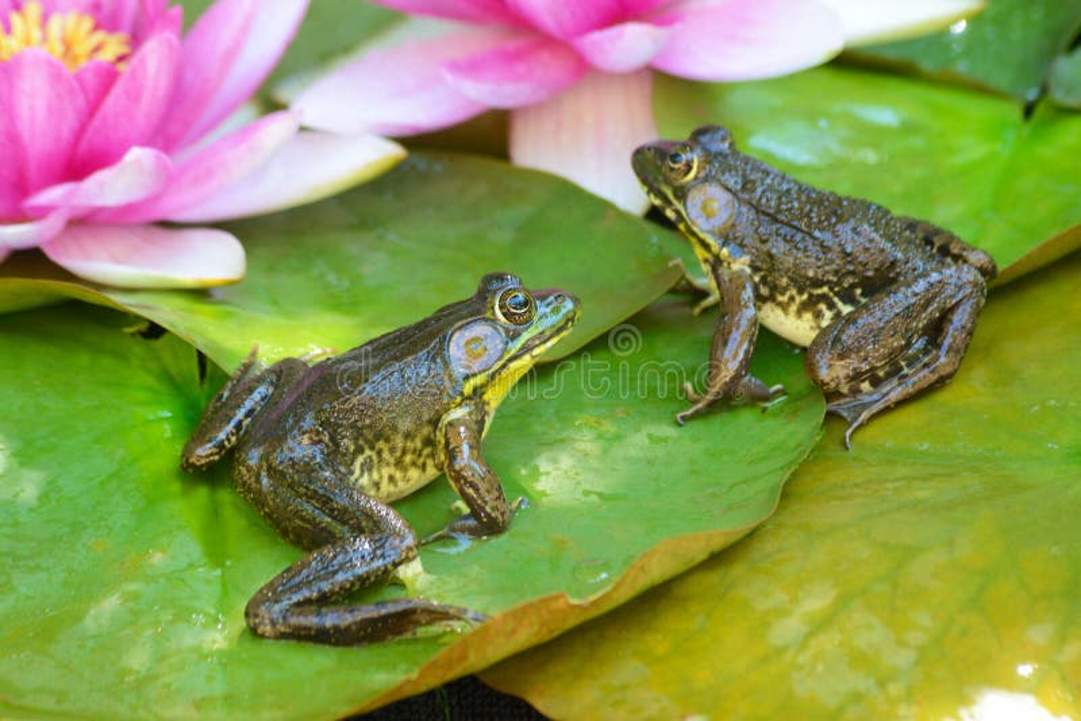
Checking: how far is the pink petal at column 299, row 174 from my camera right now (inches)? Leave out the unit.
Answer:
13.3
